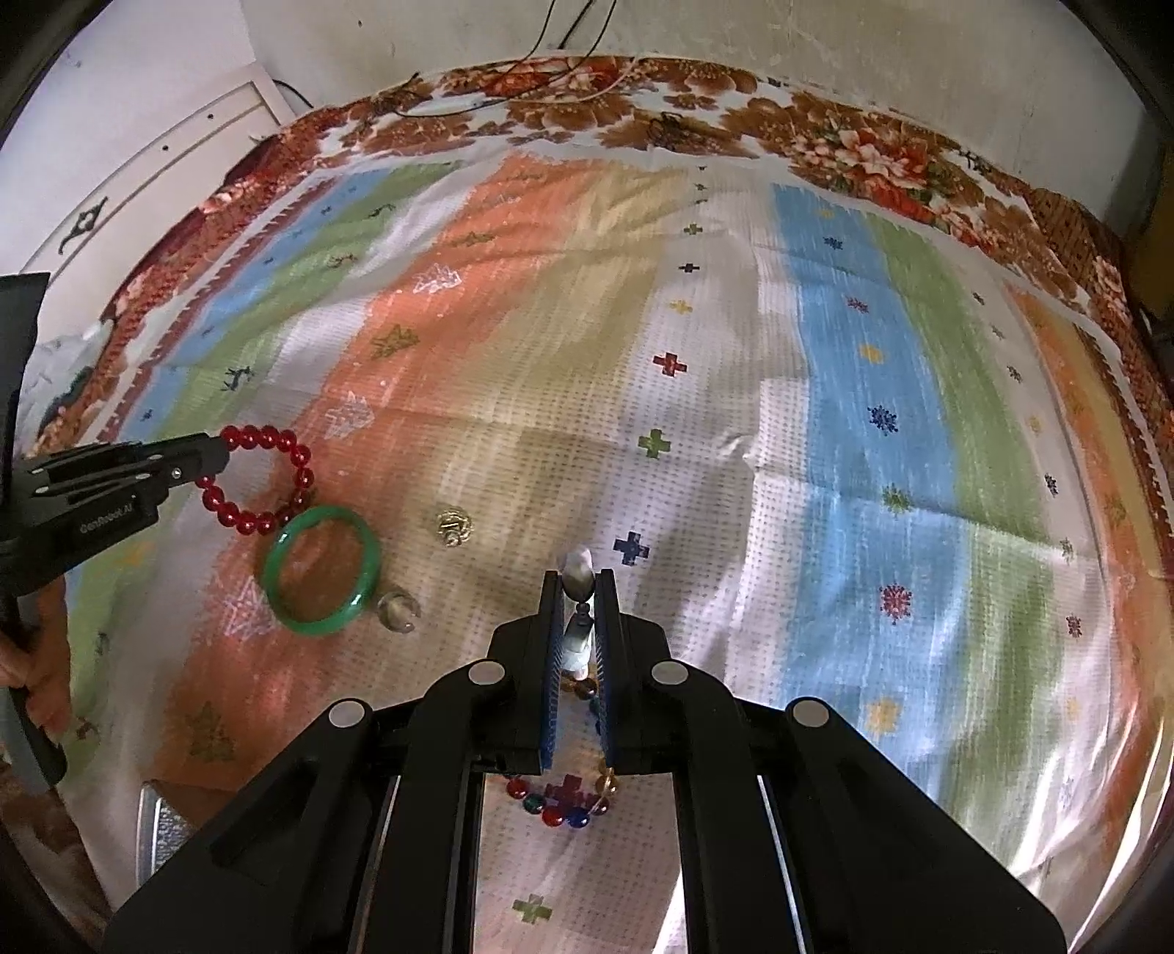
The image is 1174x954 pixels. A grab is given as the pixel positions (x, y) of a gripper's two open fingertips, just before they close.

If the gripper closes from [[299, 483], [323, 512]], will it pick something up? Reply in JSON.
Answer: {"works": false, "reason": "misses"}

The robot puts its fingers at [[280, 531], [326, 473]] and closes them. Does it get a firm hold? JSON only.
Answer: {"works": false, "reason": "misses"}

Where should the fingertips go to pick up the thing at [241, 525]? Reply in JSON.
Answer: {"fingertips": [[233, 542], [260, 503]]}

